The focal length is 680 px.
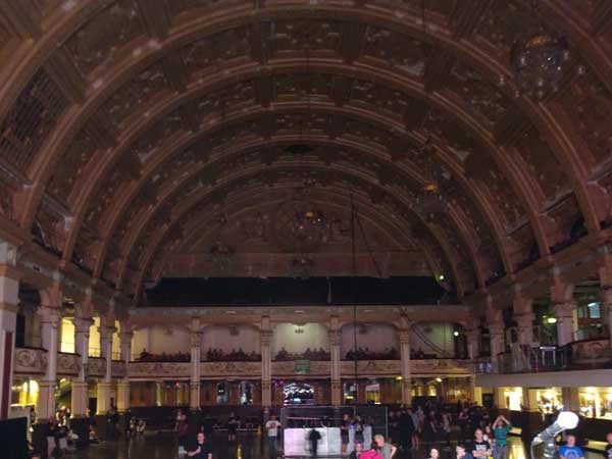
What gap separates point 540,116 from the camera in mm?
22453

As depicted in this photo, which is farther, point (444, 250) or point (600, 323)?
point (444, 250)

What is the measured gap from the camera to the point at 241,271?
139 ft

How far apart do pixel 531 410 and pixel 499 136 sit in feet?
39.3

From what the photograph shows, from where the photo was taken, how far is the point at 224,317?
39844 millimetres

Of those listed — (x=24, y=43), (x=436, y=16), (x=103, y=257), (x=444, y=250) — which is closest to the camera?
(x=24, y=43)

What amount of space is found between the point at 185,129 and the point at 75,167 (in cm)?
499

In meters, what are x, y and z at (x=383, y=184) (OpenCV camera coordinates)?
(4.15, -2.45, 36.94)

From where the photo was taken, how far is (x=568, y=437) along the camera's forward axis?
1048 cm

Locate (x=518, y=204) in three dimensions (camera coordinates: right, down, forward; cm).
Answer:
(897, -105, 2889)

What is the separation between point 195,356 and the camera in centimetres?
3888

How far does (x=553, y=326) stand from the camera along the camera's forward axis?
33562 millimetres

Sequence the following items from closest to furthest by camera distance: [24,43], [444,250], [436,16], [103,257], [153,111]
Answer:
1. [24,43]
2. [436,16]
3. [153,111]
4. [103,257]
5. [444,250]

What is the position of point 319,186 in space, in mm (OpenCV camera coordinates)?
(829, -2611, 41250)

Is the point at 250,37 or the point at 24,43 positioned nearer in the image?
the point at 24,43

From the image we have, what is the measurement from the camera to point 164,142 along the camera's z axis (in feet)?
94.2

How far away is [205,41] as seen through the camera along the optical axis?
75.0 ft

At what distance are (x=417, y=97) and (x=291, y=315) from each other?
17966mm

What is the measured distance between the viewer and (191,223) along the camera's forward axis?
4116 cm

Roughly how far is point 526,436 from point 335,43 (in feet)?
59.2

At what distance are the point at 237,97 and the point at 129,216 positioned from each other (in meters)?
8.68

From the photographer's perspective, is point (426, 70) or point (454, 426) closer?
point (426, 70)

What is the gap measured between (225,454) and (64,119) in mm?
12845
